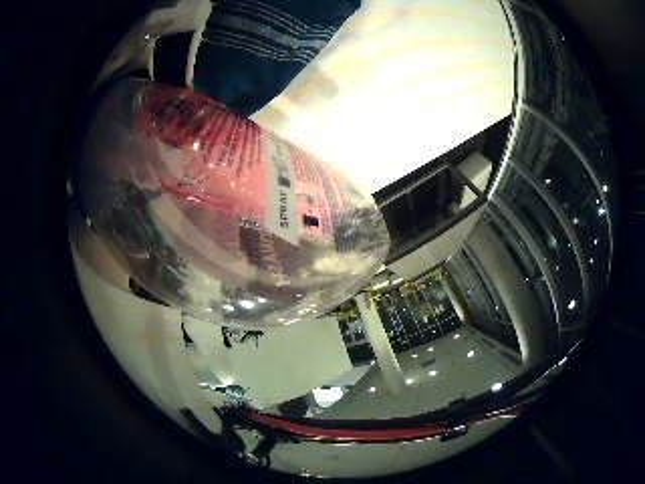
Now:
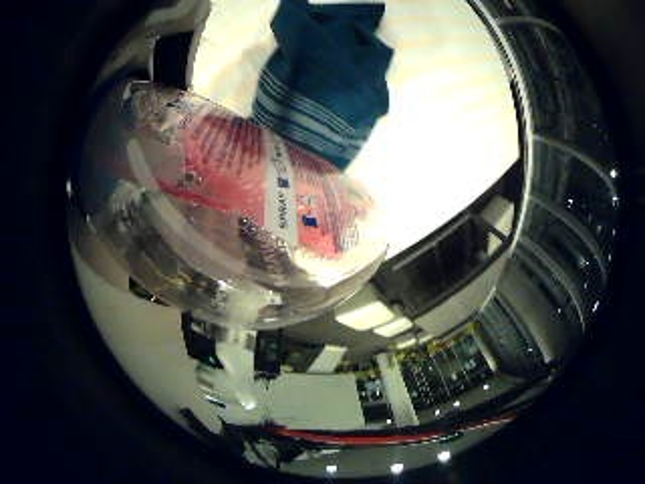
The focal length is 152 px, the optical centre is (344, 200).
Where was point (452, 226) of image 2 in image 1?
[427, 175]
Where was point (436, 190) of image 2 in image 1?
[418, 124]
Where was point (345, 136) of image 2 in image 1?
[297, 38]
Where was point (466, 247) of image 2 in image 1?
[440, 196]
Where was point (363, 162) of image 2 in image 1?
[324, 75]
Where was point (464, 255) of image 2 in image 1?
[437, 204]
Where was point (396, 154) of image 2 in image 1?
[369, 68]
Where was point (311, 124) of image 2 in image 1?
[250, 28]
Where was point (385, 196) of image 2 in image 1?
[355, 123]
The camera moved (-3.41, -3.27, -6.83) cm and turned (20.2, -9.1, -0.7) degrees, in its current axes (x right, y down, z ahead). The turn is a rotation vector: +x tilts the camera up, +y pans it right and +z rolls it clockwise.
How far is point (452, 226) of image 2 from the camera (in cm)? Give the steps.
Match in image 1: (427, 175)
Lens distortion: too large to triangulate
Depth by eye ≈ 122.7 cm
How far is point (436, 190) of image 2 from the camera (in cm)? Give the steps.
Match in image 1: (418, 124)
Lens distortion: too large to triangulate
Depth by eye ≈ 37.7 cm
